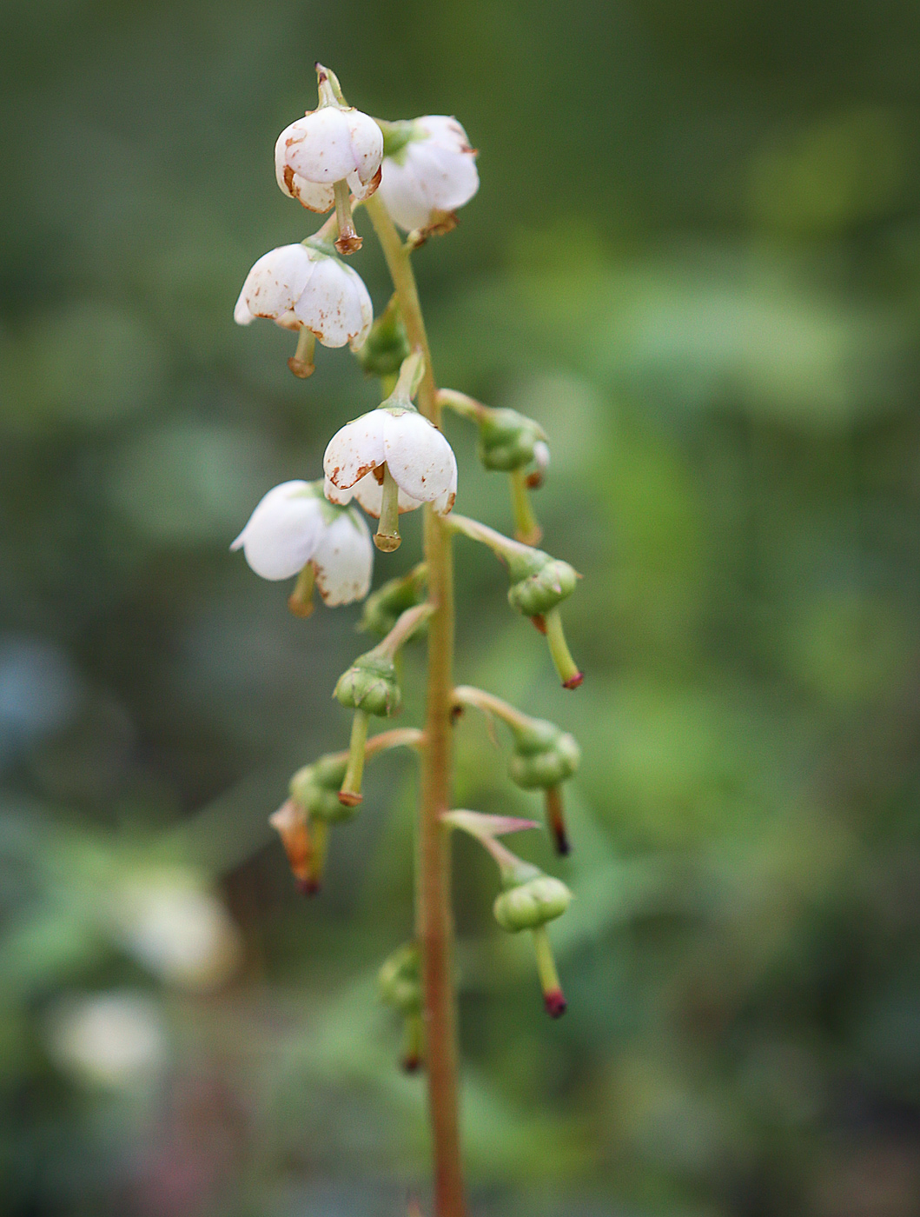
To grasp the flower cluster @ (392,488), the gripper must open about 2 cm.
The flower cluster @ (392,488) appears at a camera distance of 10 cm.
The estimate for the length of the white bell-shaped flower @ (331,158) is 1 cm.
